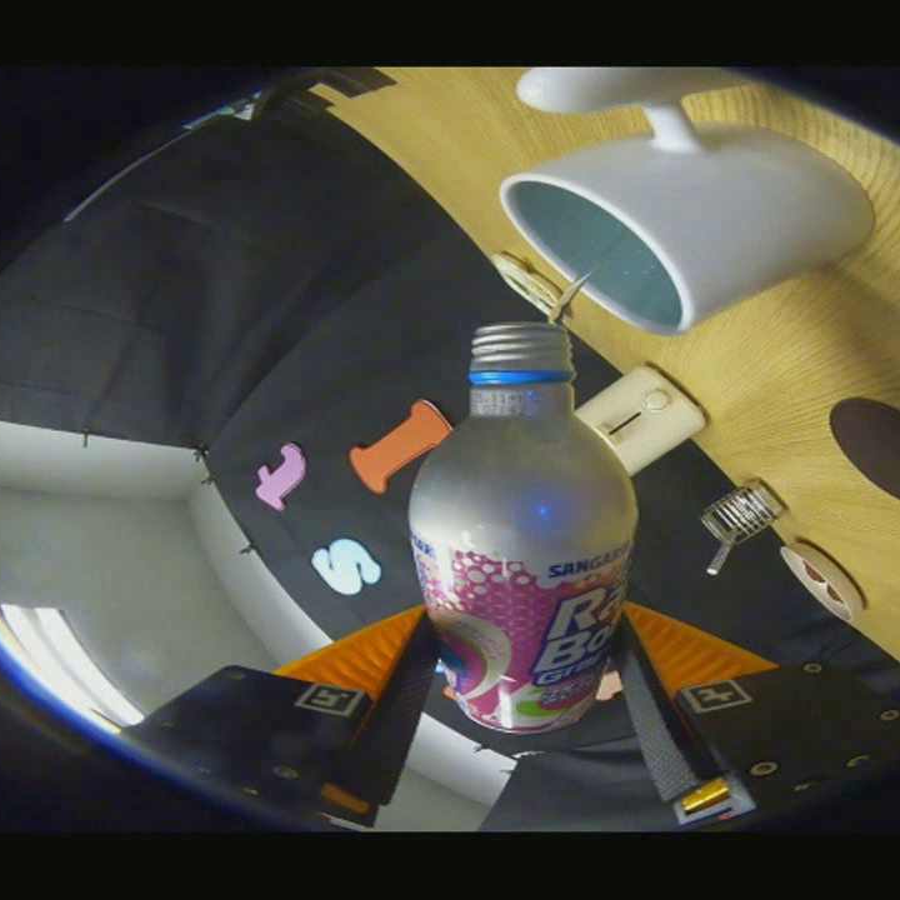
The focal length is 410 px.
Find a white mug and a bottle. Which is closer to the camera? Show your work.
White mug: at (698, 210), depth: about 6.3 cm
Bottle: at (520, 510), depth: about 9.1 cm
Depths: 6.3 < 9.1
Answer: white mug
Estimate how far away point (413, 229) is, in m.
0.706
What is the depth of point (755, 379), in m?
0.251
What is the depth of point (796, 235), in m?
0.067
